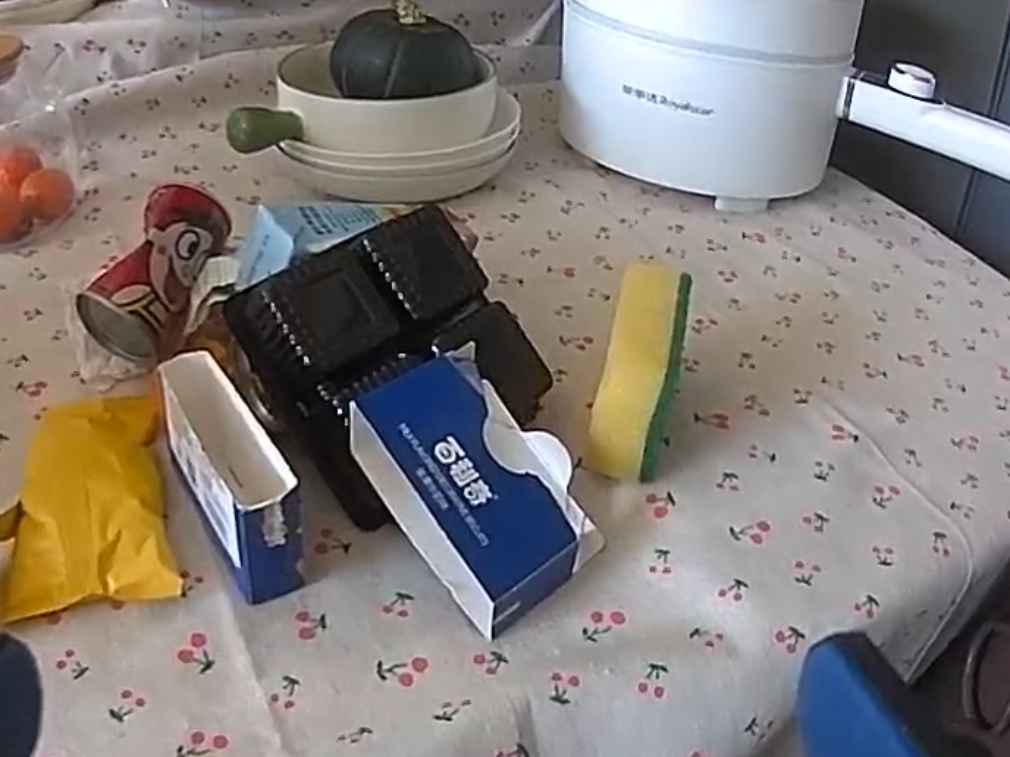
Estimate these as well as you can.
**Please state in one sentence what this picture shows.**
The picture shows a table covered with a patterned cloth, holding empty packaging, a sponge, stacked dishes and a white appliance with a handle.

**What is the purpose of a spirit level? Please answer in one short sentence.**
A spirit level shows whether a surface is horizontal or vertical.

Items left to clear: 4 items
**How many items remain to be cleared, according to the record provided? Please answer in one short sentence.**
There are 4 items left to clear.

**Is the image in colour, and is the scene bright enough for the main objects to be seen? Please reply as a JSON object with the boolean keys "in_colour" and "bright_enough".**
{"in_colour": true, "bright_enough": true}

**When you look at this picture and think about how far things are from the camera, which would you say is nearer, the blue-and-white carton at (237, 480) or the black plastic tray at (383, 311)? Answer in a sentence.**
The blue-and-white carton is closest.

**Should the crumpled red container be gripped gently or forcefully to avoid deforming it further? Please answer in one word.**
Gently

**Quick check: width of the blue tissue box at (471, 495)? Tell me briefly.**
The blue tissue box at (471, 495): about 6.2cm.

